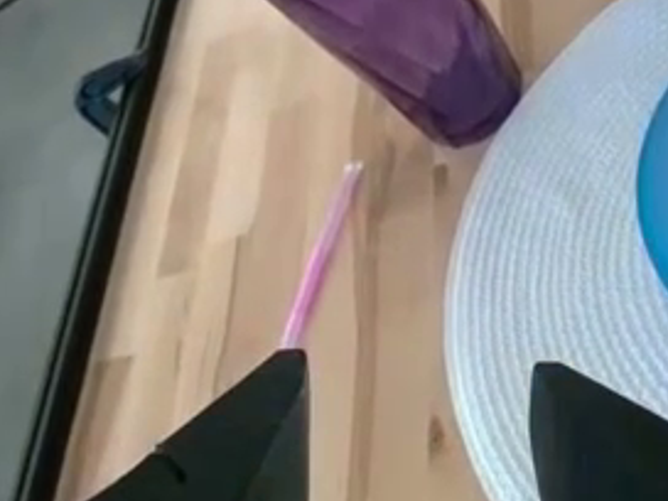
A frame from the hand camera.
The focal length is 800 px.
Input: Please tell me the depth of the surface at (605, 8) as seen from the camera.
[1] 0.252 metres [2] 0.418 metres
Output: 2
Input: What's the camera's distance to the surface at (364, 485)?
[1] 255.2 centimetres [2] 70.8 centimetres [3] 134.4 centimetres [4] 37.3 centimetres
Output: 4
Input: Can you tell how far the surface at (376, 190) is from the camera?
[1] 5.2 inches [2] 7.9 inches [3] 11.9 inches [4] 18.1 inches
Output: 4
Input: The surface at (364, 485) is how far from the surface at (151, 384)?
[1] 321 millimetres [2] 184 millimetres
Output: 2
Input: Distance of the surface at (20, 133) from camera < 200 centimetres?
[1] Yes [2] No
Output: 2
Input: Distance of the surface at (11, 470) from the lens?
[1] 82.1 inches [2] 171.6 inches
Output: 1
